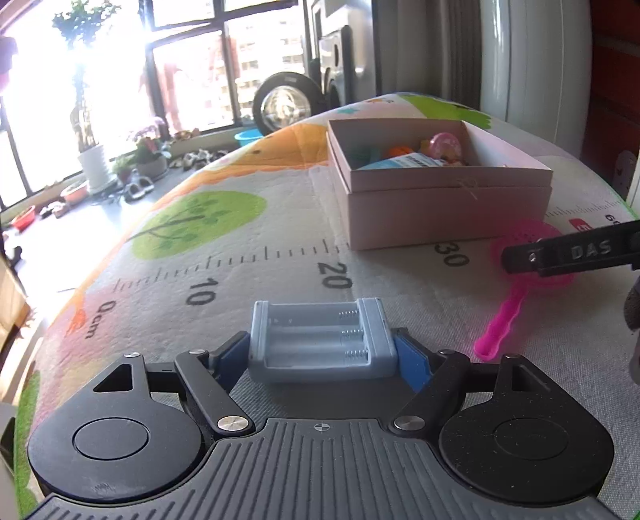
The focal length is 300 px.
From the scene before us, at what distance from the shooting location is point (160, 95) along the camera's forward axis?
2.07 m

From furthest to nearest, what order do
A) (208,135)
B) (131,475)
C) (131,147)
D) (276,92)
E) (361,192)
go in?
(208,135), (131,147), (276,92), (361,192), (131,475)

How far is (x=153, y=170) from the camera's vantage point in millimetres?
2027

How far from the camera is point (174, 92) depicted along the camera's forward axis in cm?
210.1

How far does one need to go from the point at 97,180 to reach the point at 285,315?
2.73 meters

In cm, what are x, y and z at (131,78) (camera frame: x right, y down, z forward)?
(-167.1, -161.5, 184.9)

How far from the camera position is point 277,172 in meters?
0.40

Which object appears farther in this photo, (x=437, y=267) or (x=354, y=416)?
(x=437, y=267)

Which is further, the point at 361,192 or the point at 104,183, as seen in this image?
the point at 104,183

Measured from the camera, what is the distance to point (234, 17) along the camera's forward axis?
1720 mm

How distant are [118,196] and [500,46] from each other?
250.0cm

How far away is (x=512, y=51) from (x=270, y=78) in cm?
143.8

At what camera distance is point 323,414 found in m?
0.14

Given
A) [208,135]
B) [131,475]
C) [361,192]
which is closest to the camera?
[131,475]

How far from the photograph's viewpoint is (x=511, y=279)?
20.6 cm

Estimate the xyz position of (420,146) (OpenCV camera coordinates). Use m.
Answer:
(0.132, -0.157, 0.367)

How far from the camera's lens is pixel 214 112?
227.1 cm

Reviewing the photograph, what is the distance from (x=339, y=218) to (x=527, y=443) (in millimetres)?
261

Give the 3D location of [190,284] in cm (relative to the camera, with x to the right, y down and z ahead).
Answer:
(-10.8, 1.7, 23.0)

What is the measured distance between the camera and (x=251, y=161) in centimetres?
43.1

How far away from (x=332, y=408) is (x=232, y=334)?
0.08 m

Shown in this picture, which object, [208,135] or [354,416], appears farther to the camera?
[208,135]
